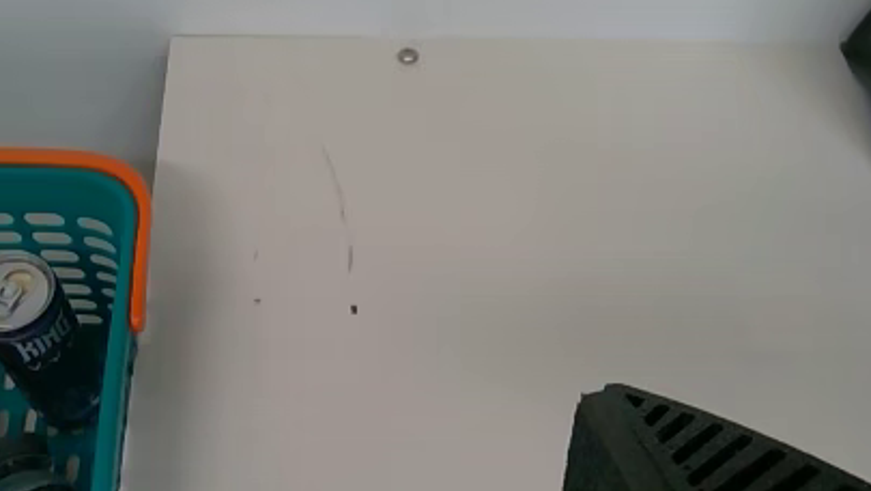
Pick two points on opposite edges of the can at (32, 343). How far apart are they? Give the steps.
Actual size ~ 5.3 cm
Endpoints: (4, 365), (75, 313)
Size in the image = sqrt((75 - 4)**2 + (365 - 313)**2) = 88 px
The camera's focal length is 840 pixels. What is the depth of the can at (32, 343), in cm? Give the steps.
Depth = focal length * actual size / size in the image = 840 * 5.3 / 88 = 50.6 cm
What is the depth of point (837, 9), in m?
0.577
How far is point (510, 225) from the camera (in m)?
0.530
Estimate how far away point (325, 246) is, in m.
0.522
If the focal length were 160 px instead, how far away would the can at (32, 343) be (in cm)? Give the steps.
Depth = focal length * actual size / size in the image = 160 * 5.3 / 88 = 9.6 cm
